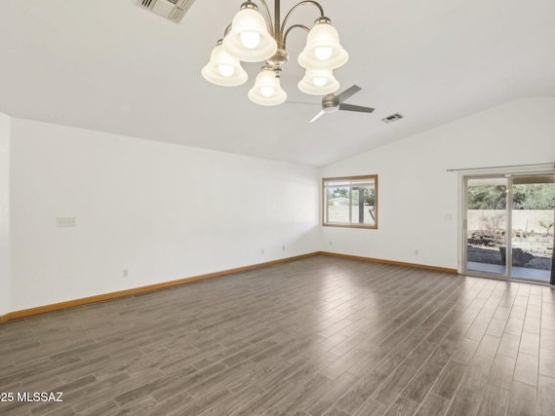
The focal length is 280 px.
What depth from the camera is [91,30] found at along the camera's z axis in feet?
8.07

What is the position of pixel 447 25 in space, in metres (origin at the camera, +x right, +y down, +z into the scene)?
(1.76, -1.89, 2.78)

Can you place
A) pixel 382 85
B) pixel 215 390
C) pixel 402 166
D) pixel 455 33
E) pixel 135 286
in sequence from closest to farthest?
1. pixel 215 390
2. pixel 455 33
3. pixel 382 85
4. pixel 135 286
5. pixel 402 166

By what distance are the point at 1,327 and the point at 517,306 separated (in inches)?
267

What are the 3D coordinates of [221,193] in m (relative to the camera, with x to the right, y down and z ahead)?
(-1.15, -0.31, 5.84)

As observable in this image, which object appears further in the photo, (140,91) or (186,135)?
(186,135)

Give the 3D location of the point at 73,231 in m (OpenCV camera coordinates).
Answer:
(-2.91, 0.34, 4.09)

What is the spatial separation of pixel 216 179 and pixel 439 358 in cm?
469

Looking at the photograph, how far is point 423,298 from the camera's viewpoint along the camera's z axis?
4218 millimetres

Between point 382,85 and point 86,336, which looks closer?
point 86,336

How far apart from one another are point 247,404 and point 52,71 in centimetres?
362

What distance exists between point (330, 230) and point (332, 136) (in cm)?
319

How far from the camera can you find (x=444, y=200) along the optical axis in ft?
19.2

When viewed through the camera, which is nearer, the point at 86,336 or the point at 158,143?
the point at 86,336

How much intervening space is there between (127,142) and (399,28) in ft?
13.6

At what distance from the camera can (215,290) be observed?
15.8 feet

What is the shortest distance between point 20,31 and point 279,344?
3665 mm

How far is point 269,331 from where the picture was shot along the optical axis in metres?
3.21

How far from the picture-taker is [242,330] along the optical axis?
10.7ft

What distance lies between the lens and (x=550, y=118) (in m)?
4.71

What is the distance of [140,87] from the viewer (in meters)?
3.34

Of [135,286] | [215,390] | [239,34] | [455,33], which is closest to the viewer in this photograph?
[239,34]

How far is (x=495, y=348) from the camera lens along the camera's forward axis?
8.95 ft
